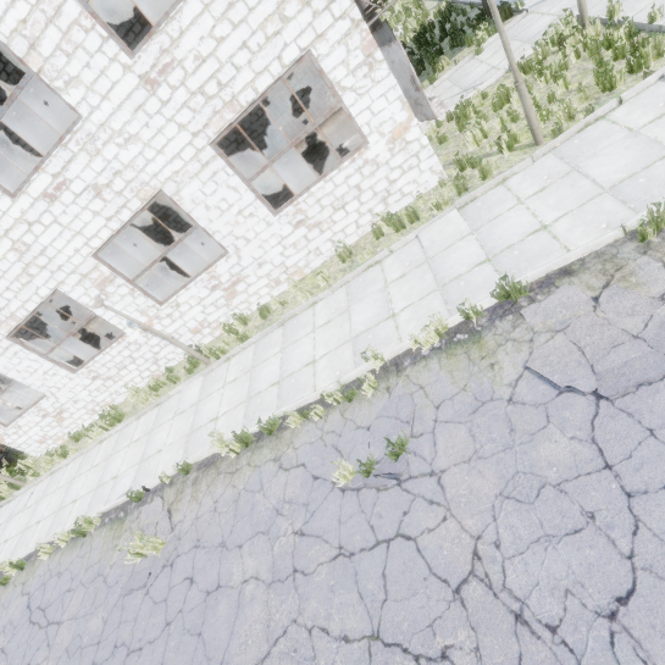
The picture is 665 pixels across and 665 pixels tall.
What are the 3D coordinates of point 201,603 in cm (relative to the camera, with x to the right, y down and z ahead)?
(-208, 435, 623)

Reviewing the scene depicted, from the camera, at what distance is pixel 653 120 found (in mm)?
6399

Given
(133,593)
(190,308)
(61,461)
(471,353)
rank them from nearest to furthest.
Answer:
(471,353)
(133,593)
(190,308)
(61,461)

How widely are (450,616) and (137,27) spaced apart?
64.8 ft

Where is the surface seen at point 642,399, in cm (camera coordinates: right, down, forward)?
(335, 73, 403)

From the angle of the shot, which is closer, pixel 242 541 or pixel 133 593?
pixel 242 541

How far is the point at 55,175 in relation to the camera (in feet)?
30.4

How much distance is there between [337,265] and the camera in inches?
408

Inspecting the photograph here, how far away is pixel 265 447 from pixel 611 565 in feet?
18.8

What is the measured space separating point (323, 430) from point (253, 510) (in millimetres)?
1845

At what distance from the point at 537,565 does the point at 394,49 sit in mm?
11558

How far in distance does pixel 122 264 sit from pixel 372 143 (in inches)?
660

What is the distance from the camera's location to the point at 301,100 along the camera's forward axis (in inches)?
653

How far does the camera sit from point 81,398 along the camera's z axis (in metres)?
14.2

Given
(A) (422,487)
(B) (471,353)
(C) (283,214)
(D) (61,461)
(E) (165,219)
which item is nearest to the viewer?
(A) (422,487)

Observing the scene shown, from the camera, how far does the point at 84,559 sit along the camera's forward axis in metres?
9.36

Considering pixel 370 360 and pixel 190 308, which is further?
pixel 190 308

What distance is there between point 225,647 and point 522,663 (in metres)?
4.13

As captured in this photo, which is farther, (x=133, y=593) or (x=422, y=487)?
(x=133, y=593)

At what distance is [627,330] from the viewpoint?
4577 mm

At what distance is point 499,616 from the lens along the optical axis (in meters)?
3.68

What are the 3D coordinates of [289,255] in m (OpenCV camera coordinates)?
(-1.13, -2.07, 10.77)

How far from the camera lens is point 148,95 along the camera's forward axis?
8.30 meters
